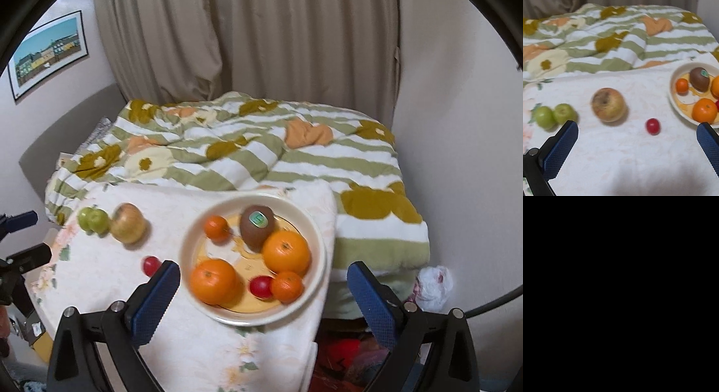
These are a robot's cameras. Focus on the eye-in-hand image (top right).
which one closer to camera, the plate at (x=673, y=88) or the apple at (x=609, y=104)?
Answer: The apple
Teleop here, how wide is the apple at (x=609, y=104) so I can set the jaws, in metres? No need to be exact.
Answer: About 0.07 m
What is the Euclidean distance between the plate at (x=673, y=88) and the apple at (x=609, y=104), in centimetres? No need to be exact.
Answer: About 17 cm
